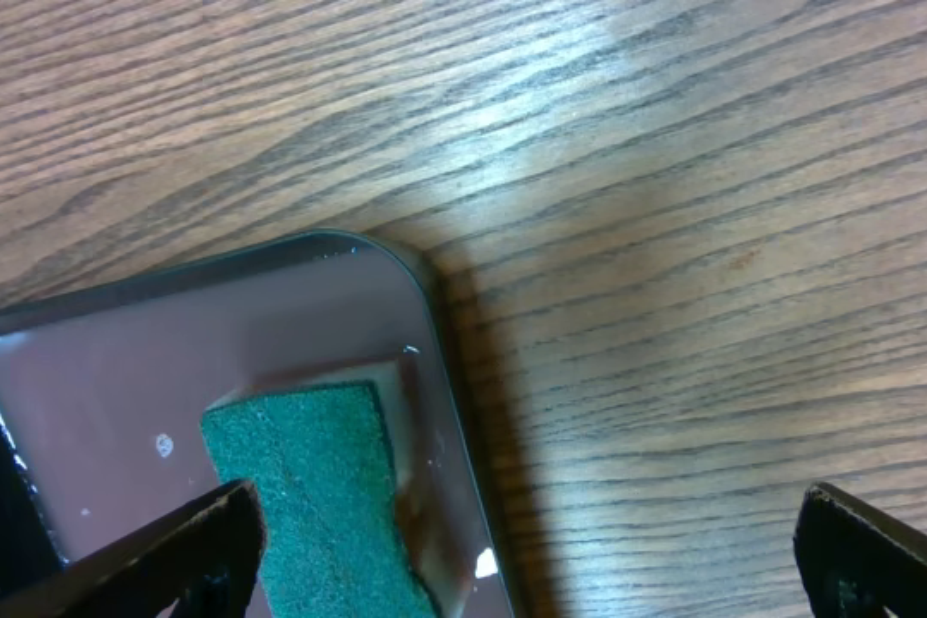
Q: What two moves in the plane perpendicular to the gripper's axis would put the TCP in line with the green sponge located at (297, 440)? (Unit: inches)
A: 2.6 left and 1.2 down
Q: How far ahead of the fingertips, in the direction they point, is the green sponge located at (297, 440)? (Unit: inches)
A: 2.2
